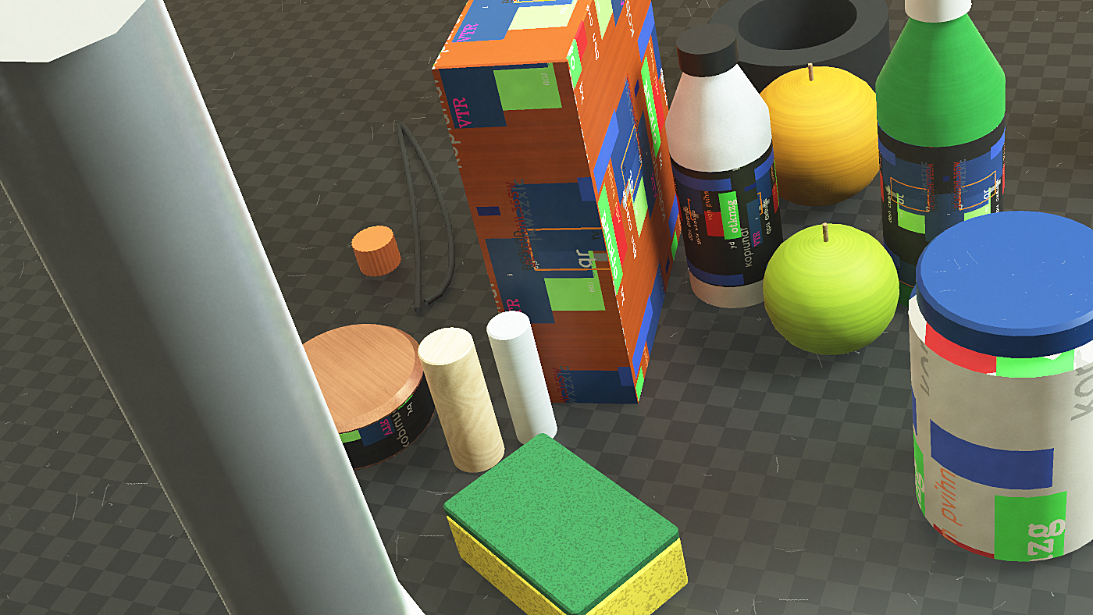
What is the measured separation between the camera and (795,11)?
950mm

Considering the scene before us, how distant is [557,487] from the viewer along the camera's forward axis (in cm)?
64.7

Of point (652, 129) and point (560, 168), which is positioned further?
point (652, 129)

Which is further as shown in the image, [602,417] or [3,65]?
[602,417]

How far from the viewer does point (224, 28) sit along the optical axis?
1.180 meters

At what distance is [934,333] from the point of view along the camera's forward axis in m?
0.561

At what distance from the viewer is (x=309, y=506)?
1.231 feet

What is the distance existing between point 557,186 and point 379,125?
38.3 centimetres

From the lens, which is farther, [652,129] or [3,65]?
[652,129]

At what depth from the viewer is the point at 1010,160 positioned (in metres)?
0.834

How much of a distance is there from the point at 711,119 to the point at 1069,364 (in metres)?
0.237

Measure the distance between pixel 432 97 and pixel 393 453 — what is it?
1.211 feet

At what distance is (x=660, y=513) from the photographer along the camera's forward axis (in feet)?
2.207

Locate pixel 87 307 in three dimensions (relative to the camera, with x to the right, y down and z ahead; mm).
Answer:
(-105, 0, 326)

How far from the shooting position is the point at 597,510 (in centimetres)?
63.1

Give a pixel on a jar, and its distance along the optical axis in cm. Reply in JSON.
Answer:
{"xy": [1005, 385], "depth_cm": 54.3}

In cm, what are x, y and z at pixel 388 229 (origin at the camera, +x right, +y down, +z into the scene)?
(-9.7, -4.8, 86.8)

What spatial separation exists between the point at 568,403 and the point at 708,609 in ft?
0.519

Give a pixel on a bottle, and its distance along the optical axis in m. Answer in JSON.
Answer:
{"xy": [722, 170], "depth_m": 0.721}
